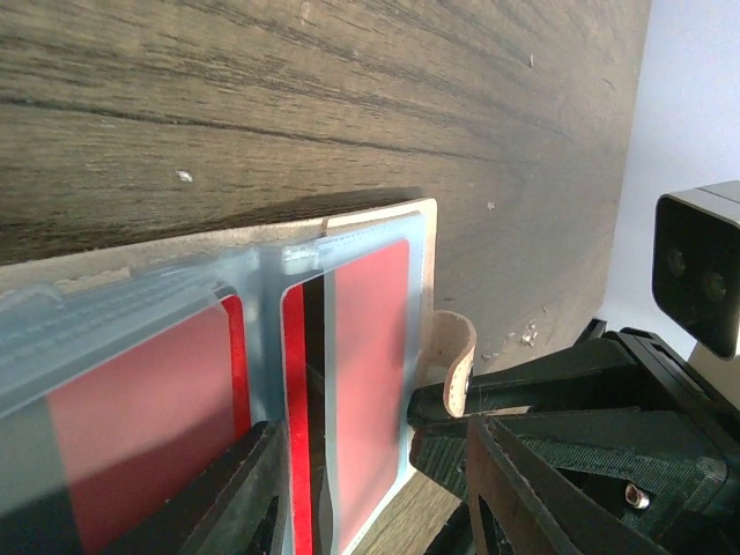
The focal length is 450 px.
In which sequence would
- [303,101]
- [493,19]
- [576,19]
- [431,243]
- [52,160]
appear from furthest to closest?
[576,19] > [493,19] > [431,243] > [303,101] > [52,160]

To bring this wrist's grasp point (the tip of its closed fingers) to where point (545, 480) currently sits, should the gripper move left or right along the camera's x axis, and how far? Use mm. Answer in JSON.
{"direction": "right", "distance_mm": 24}

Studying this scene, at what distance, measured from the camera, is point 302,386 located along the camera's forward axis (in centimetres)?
9.8

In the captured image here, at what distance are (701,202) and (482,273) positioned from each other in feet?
0.306

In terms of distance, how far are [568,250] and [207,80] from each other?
34.1cm

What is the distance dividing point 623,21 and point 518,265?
310 millimetres

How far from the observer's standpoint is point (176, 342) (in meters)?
0.070

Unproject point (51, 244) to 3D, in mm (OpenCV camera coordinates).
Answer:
(-46, -5, 63)

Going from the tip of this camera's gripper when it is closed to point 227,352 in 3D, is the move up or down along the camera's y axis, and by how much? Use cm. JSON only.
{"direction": "up", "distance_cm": 2.2}

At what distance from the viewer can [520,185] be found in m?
0.236

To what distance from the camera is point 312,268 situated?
9.5cm

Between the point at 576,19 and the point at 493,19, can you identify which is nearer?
the point at 493,19

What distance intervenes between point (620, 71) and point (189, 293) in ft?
1.619

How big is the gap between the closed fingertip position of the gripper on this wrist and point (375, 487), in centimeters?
5.5

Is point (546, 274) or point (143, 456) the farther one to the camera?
point (546, 274)

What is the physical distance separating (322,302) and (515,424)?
0.241ft

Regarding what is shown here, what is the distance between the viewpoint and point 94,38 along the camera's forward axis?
6.4 cm

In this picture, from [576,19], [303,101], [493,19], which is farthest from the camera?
[576,19]

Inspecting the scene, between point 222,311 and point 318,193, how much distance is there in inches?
1.67

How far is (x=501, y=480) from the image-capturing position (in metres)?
0.074

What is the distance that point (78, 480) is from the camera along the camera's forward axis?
0.197ft

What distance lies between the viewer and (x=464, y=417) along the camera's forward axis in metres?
0.142

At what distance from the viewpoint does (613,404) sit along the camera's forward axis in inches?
6.33

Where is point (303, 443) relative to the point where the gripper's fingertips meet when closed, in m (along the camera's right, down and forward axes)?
(-0.017, 0.002, 0.007)

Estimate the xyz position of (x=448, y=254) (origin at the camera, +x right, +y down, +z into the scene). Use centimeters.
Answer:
(2.8, -1.0, 17.5)

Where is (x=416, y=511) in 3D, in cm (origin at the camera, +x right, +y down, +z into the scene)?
(1.8, 9.8, 19.2)

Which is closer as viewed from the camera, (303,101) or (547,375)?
(303,101)
